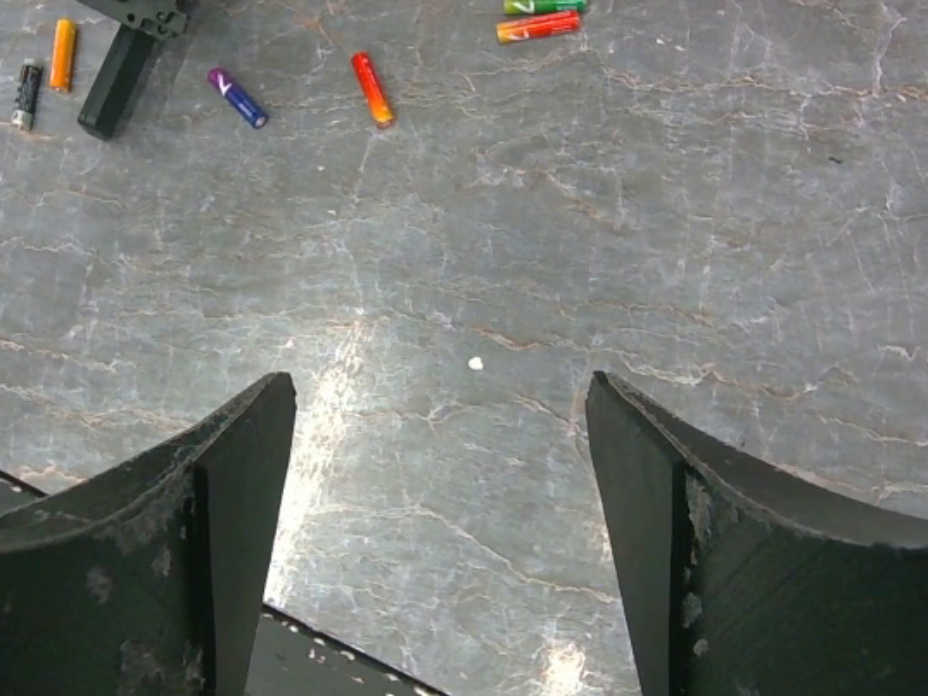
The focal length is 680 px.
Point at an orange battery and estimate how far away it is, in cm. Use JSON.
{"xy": [64, 30], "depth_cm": 39.7}
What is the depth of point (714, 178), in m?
0.34
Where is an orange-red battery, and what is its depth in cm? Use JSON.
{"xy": [548, 23], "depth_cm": 35.2}
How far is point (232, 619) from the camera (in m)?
0.11
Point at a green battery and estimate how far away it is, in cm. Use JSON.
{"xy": [517, 4], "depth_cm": 35.6}
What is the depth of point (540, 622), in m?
0.31
